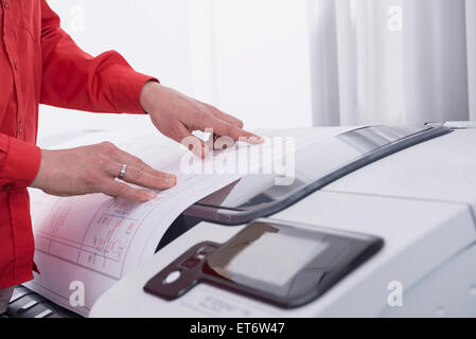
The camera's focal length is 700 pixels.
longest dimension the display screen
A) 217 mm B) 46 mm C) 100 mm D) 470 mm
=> C)
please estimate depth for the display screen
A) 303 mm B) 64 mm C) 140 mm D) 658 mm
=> D)
